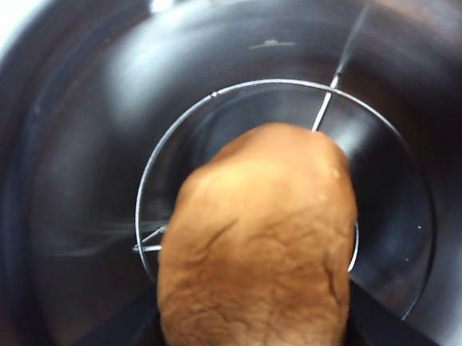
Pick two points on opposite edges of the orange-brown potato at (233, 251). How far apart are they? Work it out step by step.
Actual size ~ 4.5 cm
Edges: (159, 251), (351, 251)
Size in pixels = 351 - 159 = 192 px
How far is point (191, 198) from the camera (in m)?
0.081
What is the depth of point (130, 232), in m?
0.149
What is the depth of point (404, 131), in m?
0.126
